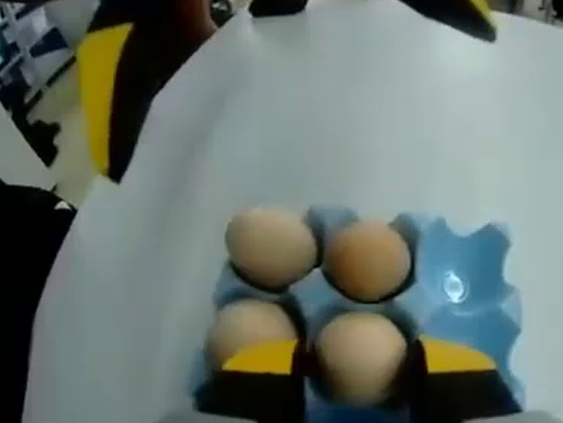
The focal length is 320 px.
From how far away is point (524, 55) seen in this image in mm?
264

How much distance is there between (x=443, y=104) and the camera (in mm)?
236

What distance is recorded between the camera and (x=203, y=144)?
27.1cm

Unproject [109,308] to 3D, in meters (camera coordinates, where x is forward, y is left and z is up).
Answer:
(0.198, 0.128, -0.069)

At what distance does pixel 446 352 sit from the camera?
0.295 feet

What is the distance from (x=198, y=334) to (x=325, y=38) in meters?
0.35

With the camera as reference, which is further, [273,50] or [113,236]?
[273,50]

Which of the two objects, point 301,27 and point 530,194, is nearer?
point 530,194

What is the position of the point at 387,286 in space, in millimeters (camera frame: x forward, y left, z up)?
(130, -45, -33)

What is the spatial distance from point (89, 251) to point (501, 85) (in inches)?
16.10

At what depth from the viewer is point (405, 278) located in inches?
5.26

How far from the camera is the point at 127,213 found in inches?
9.64

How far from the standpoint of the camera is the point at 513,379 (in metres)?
0.10

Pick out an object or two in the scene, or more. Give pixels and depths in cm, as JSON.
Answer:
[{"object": "blue egg tray", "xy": [473, 274], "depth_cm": 13.6}]

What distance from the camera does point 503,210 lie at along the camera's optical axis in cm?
16.8

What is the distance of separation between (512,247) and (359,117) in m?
0.16

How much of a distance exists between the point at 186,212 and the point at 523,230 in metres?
0.23
